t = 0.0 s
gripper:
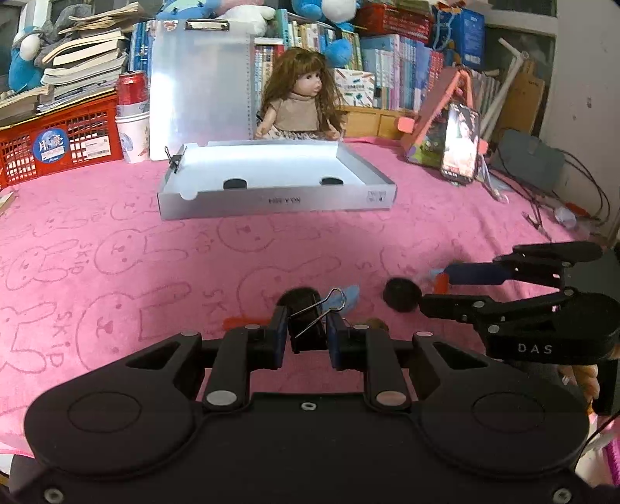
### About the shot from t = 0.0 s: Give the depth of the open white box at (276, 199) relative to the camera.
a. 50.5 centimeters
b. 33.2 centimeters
b.

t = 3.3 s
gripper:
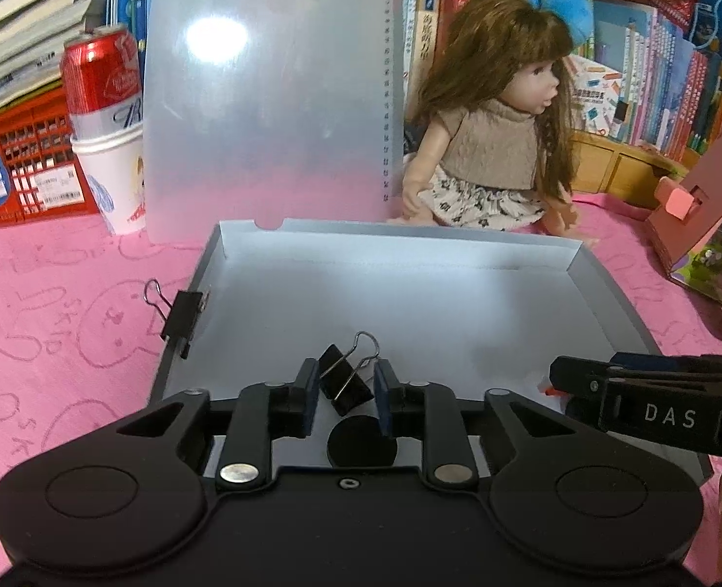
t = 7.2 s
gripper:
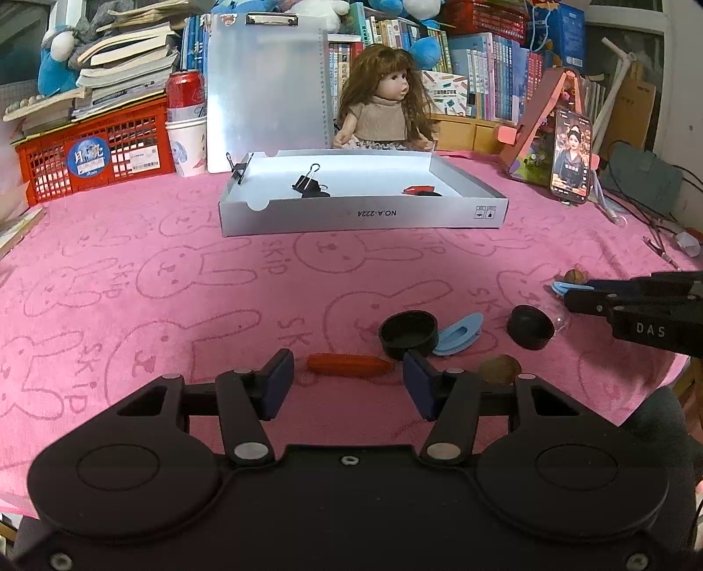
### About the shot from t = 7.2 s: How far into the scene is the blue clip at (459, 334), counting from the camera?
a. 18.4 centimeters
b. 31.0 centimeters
a.

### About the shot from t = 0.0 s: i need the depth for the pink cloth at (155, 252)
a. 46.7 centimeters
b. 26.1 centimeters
b.

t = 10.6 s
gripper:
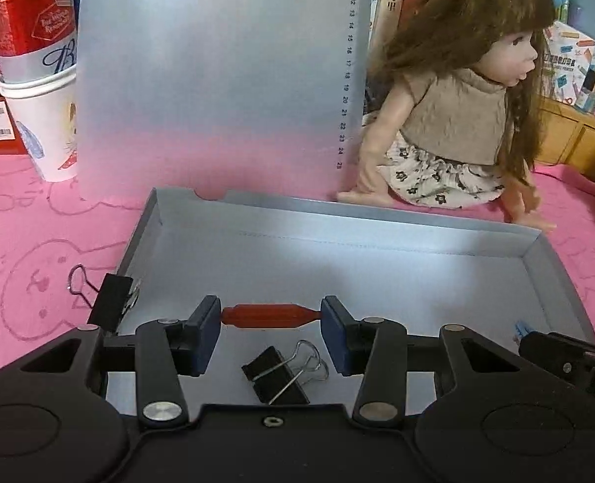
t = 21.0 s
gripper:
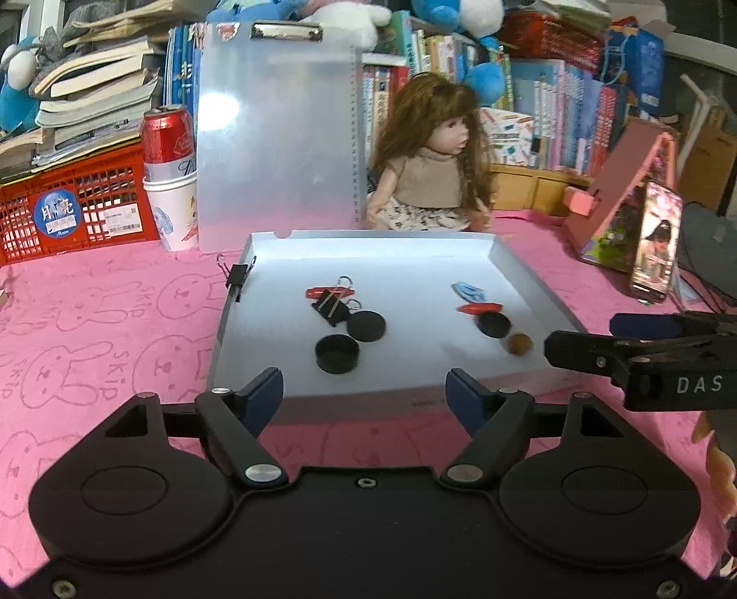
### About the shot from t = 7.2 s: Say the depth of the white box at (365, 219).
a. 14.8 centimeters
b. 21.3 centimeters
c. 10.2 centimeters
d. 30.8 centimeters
d.

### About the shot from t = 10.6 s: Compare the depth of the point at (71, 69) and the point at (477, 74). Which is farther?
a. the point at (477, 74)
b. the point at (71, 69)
a.

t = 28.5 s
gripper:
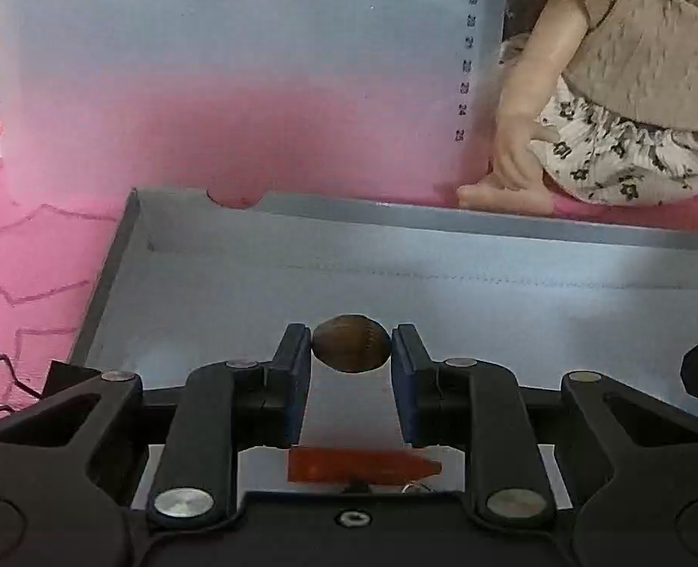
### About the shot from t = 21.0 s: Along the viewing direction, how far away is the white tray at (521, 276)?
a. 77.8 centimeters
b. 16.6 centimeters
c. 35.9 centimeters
c.

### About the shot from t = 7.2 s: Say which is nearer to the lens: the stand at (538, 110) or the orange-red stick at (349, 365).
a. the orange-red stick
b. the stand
a.

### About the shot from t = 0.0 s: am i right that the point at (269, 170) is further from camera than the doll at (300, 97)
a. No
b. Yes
a.

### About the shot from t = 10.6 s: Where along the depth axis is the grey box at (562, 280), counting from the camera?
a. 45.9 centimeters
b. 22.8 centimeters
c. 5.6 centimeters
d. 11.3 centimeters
b.

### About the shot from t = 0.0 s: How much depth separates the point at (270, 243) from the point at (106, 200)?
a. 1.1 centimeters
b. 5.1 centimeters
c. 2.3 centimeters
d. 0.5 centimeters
b.

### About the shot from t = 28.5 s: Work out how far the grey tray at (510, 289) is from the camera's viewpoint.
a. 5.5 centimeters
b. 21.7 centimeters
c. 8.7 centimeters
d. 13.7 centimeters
b.

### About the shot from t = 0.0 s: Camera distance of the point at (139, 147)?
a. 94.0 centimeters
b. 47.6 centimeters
b.

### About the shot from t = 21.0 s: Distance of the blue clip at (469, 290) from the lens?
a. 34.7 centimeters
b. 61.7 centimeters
a.

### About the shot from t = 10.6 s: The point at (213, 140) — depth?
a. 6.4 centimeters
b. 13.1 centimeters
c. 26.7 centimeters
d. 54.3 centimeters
c.

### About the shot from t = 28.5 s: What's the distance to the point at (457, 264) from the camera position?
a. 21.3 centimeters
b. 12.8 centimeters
a.

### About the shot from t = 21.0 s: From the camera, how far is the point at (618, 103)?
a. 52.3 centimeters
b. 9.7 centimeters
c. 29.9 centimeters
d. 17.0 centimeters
a.

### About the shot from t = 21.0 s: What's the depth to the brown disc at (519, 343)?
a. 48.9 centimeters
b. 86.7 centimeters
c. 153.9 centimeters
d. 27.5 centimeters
d.

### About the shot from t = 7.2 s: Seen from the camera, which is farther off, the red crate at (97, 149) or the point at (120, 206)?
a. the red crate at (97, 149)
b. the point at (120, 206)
a.

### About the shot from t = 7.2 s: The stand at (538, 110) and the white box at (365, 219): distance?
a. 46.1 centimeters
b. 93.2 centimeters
a.

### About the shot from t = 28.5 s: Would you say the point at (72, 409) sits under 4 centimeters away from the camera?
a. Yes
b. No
b.

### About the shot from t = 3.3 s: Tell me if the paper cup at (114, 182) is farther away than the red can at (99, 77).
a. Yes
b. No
a.

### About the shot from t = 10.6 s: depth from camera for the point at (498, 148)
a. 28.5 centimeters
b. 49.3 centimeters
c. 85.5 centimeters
a.

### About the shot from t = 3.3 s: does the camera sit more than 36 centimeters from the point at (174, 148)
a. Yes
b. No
b.

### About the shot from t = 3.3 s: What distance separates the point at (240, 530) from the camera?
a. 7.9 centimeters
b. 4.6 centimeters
b.

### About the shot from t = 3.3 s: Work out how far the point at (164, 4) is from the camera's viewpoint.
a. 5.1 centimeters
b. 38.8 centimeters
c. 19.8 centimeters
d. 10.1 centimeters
c.

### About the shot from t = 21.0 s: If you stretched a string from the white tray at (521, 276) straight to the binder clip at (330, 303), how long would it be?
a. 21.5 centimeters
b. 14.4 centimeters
a.

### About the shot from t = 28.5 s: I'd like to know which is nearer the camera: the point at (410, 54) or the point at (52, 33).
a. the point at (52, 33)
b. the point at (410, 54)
a.

